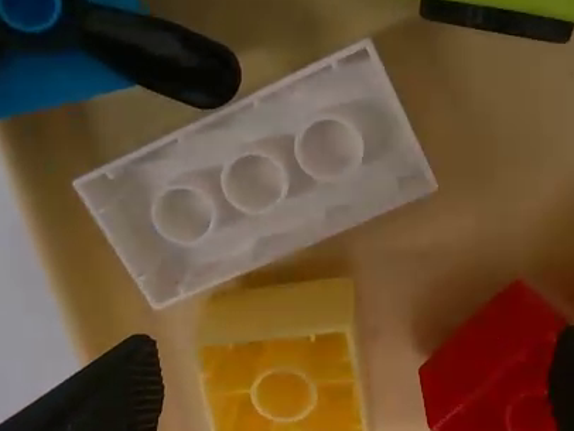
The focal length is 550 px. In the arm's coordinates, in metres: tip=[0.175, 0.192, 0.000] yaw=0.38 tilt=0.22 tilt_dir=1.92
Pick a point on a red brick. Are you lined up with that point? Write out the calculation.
Red brick: pixel (502, 376)
Where the gripper would land: (353, 300)
Gap right in the image ≈ 0.031 m
Gap up in the image ≈ -0.014 m
Image right, in the arm's axes = (cos(yaw), sin(yaw)) = (cos(0.38), sin(0.38)) = (0.929, 0.371)
Image up, in the arm's axes = (-sin(yaw), cos(yaw)) = (-0.371, 0.929)
Move = gap right × image right + gap up × image up = 0.031 × (0.929, 0.371) + (-0.014) × (-0.371, 0.929) = (0.034, -0.002) m
Target = tip + move = (0.175, 0.192) + (0.034, -0.002) = (0.209, 0.190) m
Distance to move = √(0.034² + (-0.002)²) = 0.034 m
Lined up (within 0.02 m)? 0.034 ≥ 0.02, so no
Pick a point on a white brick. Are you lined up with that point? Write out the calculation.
White brick: pixel (256, 171)
Where the gripper would land: (353, 300)
Gap right in the image ≈ -0.020 m
Gap up in the image ≈ 0.026 m
Image right, in the arm's axes = (cos(yaw), sin(yaw)) = (cos(0.38), sin(0.38)) = (0.929, 0.371)
Image up, in the arm's axes = (-sin(yaw), cos(yaw)) = (-0.371, 0.929)
Move = gap right × image right + gap up × image up = -0.020 × (0.929, 0.371) + 0.026 × (-0.371, 0.929) = (-0.028, 0.017) m
Target = tip + move = (0.175, 0.192) + (-0.028, 0.017) = (0.147, 0.209) m
Distance to move = √((-0.028)² + 0.017²) = 0.033 m
Lined up (within 0.02 m)? 0.033 ≥ 0.02, so no
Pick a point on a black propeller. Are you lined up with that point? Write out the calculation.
Black propeller: pixel (28, 2)
Where the gripper would land: (353, 300)
Gap right in the image ≈ -0.051 m
Gap up in the image ≈ 0.060 m
Image right, in the arm's axes = (cos(yaw), sin(yaw)) = (cos(0.38), sin(0.38)) = (0.929, 0.371)
Image up, in the arm's axes = (-sin(yaw), cos(yaw)) = (-0.371, 0.929)
Move = gap right × image right + gap up × image up = -0.051 × (0.929, 0.371) + 0.060 × (-0.371, 0.929) = (-0.070, 0.037) m
Target = tip + move = (0.175, 0.192) + (-0.070, 0.037) = (0.105, 0.229) m
Distance to move = √((-0.070)² + 0.037²) = 0.079 m
Lined up (within 0.02 m)? 0.079 ≥ 0.02, so no
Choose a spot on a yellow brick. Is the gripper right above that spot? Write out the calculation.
Yellow brick: pixel (289, 406)
Where the gripper would land: (353, 300)
Gap right in the image ≈ -0.013 m
Gap up in the image ≈ -0.023 m
Image right, in the arm's axes = (cos(yaw), sin(yaw)) = (cos(0.38), sin(0.38)) = (0.929, 0.371)
Image up, in the arm's axes = (-sin(yaw), cos(yaw)) = (-0.371, 0.929)
Move = gap right × image right + gap up × image up = -0.013 × (0.929, 0.371) + (-0.023) × (-0.371, 0.929) = (-0.004, -0.026) m
Target = tip + move = (0.175, 0.192) + (-0.004, -0.026) = (0.171, 0.166) m
Distance to move = √((-0.004)² + (-0.026)²) = 0.026 m
Lined up (within 0.02 m)? 0.026 ≥ 0.02, so no
